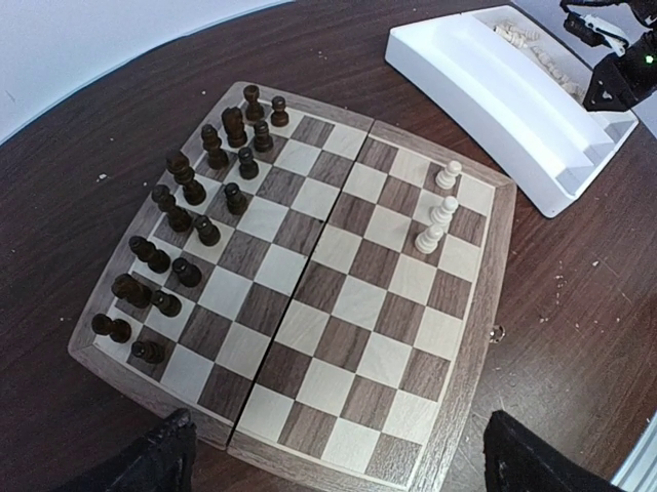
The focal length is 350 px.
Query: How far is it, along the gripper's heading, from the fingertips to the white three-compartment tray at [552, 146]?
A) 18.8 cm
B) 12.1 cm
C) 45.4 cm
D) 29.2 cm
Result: D
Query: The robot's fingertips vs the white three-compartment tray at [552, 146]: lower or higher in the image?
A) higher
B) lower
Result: B
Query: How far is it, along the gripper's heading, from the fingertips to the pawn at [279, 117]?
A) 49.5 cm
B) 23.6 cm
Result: B
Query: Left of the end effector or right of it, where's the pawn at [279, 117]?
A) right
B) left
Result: B
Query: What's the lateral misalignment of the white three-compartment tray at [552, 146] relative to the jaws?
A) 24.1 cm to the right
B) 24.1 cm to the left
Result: A
